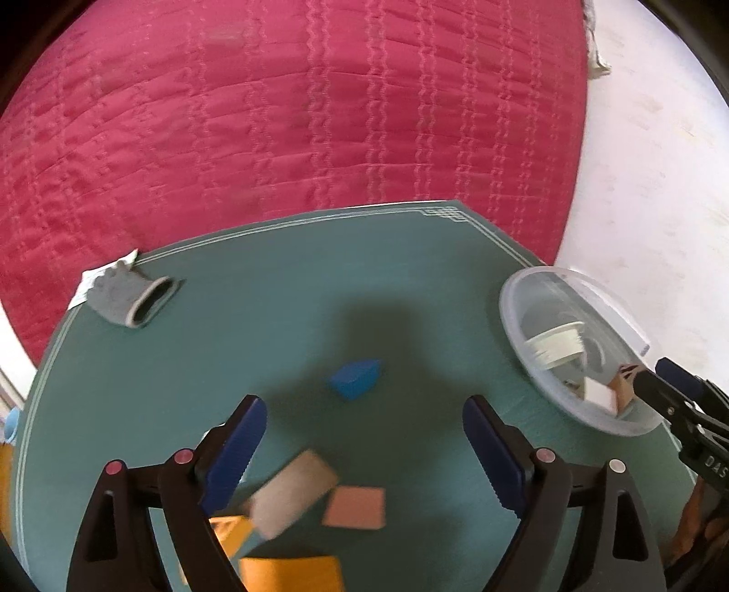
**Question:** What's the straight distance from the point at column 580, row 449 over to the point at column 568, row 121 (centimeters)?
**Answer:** 81 centimetres

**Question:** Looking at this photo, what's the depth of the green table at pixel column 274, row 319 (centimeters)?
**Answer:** 26 centimetres

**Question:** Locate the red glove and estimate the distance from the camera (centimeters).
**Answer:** not visible

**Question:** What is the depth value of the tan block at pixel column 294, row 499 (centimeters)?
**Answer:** 13 centimetres

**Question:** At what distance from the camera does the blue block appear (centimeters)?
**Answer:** 19 centimetres

